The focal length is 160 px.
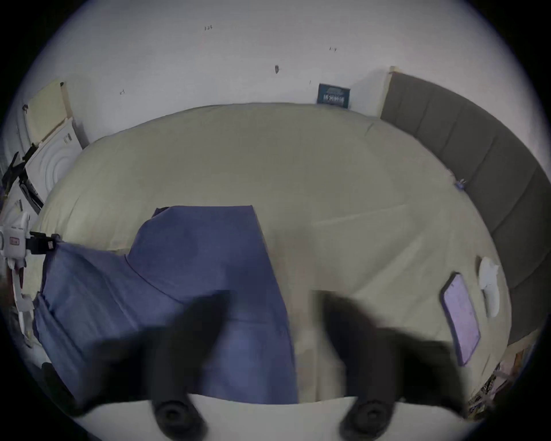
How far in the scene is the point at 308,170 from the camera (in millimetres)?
272

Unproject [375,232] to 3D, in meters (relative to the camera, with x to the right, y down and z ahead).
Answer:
(0.135, 0.016, 0.195)

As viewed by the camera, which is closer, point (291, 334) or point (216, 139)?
point (291, 334)

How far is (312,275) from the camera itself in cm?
16.3

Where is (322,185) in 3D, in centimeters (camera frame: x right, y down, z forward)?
(7.5, -5.6, 24.9)

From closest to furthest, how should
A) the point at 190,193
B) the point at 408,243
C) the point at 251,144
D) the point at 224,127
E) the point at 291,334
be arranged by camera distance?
the point at 291,334 < the point at 408,243 < the point at 190,193 < the point at 251,144 < the point at 224,127

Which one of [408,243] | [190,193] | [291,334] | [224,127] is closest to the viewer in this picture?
[291,334]

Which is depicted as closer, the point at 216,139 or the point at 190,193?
the point at 190,193

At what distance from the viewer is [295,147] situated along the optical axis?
0.328m

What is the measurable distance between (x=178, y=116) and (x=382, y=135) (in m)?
0.872

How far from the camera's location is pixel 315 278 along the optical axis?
0.161 metres

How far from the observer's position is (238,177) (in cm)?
25.9

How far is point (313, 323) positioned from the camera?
13.4 centimetres

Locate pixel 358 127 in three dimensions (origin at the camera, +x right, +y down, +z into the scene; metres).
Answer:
(0.288, -0.325, 0.459)

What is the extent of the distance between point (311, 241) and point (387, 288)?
10.9cm

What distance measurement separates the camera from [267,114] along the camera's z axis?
50.6 cm

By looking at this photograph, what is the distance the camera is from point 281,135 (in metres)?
0.374

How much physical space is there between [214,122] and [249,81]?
16.05 inches

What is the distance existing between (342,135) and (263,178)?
30.1cm

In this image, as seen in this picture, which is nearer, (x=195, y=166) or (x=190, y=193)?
(x=190, y=193)

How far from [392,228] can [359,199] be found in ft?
0.221

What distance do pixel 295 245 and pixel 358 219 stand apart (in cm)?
10.0

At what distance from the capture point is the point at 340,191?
0.790ft
